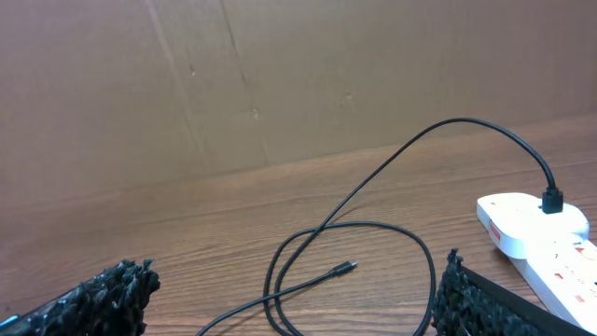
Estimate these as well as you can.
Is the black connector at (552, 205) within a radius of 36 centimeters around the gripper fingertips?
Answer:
yes
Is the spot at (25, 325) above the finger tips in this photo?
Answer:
no
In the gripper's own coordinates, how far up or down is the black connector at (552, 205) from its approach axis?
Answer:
down by 6.8 centimeters
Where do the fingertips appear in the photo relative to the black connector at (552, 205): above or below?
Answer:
below
